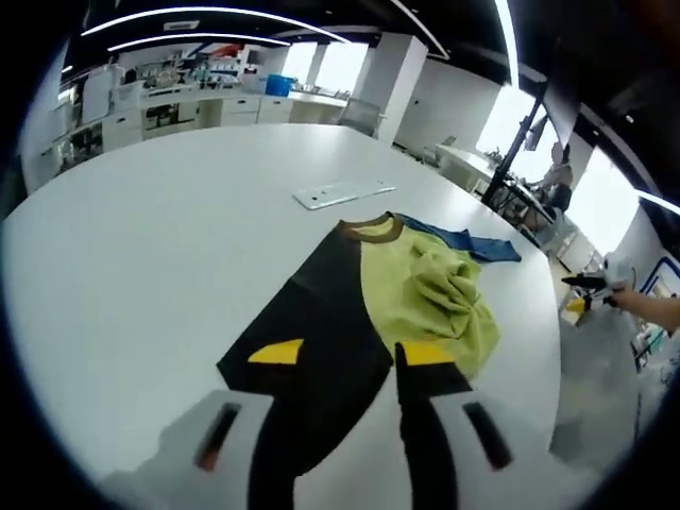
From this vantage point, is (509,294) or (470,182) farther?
(470,182)

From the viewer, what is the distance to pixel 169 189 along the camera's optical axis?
0.996ft

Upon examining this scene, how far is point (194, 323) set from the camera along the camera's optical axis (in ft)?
0.564

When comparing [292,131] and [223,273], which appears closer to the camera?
[223,273]

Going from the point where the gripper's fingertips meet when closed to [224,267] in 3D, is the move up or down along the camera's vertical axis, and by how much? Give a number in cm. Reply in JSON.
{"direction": "up", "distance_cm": 2.8}

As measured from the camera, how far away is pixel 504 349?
25.8 centimetres

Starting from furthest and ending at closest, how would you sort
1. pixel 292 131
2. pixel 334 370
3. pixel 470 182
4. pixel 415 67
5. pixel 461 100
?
pixel 461 100 > pixel 415 67 > pixel 470 182 > pixel 292 131 > pixel 334 370

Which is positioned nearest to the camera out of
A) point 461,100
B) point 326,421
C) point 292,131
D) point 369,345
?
point 326,421

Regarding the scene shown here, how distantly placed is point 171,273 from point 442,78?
574.5cm

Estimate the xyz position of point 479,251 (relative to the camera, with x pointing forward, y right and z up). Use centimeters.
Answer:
(45.4, 29.9, -0.6)

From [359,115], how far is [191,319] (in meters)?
3.022

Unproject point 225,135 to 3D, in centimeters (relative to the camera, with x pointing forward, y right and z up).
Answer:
(57.5, -40.1, 36.5)

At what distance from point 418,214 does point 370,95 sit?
447.8cm

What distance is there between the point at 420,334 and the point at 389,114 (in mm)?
4642

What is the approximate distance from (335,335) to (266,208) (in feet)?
0.768

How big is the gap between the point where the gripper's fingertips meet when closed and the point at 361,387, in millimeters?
96

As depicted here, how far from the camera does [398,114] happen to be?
4.038m

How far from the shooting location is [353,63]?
4161 millimetres

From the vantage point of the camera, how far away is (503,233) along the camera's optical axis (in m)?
0.635

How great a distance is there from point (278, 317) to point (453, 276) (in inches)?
8.13

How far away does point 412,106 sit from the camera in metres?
4.412

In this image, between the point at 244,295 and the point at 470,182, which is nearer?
the point at 244,295

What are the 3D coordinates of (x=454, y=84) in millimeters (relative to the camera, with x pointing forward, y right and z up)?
(3606, 2346, 3685)

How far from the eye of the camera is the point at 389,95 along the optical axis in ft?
11.615

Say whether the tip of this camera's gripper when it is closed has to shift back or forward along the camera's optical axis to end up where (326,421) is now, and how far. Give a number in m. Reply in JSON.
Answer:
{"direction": "forward", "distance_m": 0.021}

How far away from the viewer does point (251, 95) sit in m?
1.641

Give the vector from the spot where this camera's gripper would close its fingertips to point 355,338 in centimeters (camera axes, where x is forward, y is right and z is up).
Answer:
(9.2, 0.8, -4.1)
